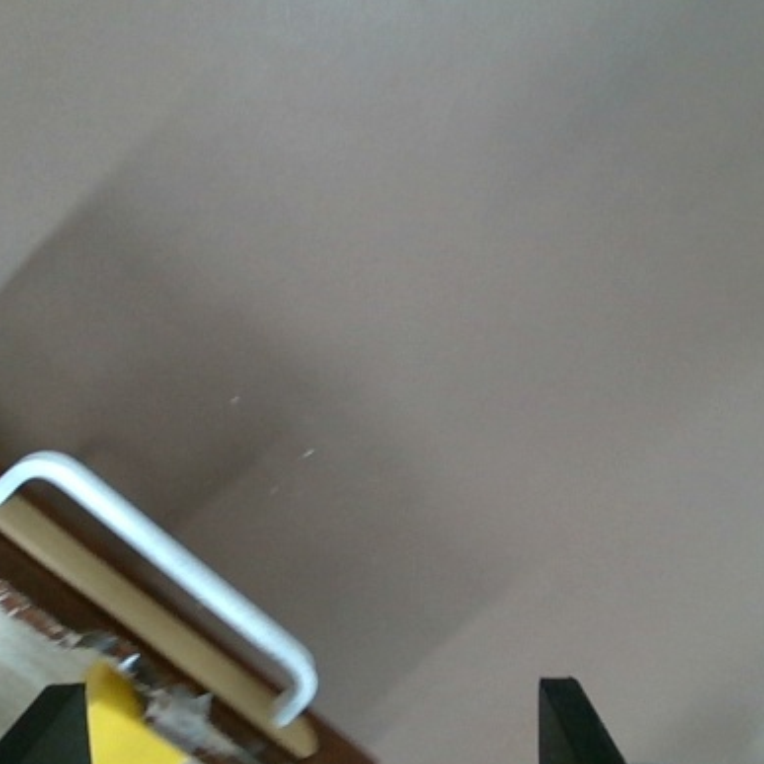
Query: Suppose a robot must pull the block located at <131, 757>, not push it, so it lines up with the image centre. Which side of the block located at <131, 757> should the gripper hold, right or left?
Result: right
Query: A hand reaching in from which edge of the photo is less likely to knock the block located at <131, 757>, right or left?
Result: right
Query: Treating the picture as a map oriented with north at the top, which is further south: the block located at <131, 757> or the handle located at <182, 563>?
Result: the block
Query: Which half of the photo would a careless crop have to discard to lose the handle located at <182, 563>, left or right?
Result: left
